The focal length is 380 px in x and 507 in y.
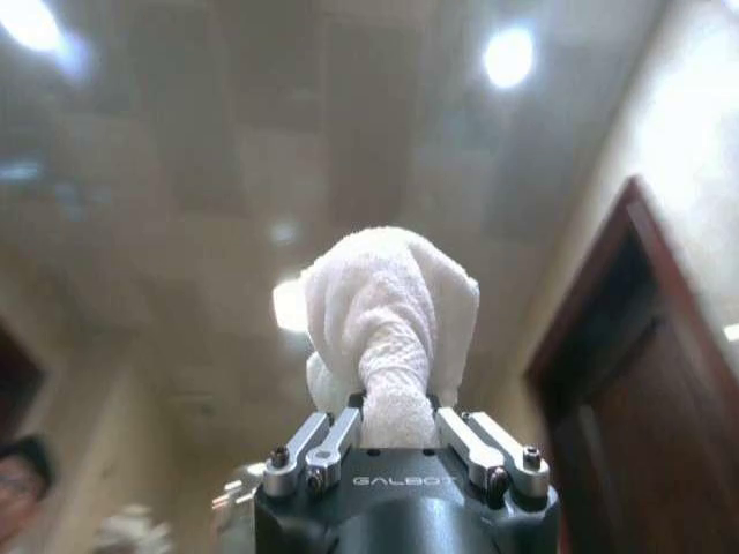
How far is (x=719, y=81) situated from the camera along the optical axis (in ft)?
2.555

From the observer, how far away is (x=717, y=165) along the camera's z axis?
0.781m

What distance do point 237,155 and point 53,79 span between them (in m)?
0.531

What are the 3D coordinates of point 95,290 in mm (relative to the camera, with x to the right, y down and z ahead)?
(-1260, 32, 1709)

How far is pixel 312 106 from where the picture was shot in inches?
44.59

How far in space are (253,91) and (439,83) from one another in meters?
0.545

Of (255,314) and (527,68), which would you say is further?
(255,314)

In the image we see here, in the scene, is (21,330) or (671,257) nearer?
(671,257)

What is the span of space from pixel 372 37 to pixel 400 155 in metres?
0.298

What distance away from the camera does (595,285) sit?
1.164 metres

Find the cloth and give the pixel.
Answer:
[393, 335]

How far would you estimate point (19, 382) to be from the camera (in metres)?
1.683

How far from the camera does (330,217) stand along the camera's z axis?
1391 millimetres

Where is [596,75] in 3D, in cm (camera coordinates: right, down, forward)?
(63.3, -43.2, 104.3)

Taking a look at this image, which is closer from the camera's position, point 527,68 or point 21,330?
point 527,68

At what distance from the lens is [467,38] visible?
3.275 ft

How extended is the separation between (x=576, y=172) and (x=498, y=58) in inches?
17.10

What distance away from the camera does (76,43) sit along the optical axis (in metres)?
1.047
